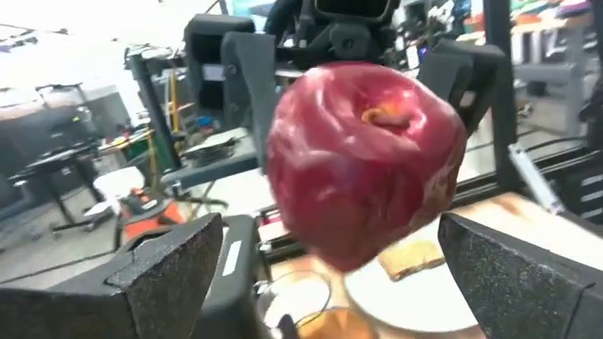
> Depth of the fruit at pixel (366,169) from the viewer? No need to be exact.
Its depth is about 0.09 metres.
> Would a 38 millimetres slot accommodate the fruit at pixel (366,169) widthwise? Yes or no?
no
